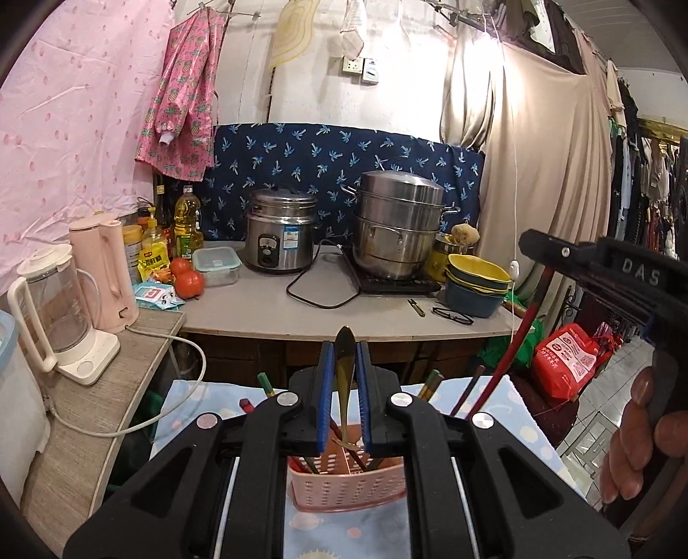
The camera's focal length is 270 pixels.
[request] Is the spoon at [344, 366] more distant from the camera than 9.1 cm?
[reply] yep
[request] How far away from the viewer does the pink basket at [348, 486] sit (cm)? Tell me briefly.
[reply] The depth is 22.2 cm.
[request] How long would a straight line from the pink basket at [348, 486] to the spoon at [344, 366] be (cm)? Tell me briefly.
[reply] 20.9 cm or so.
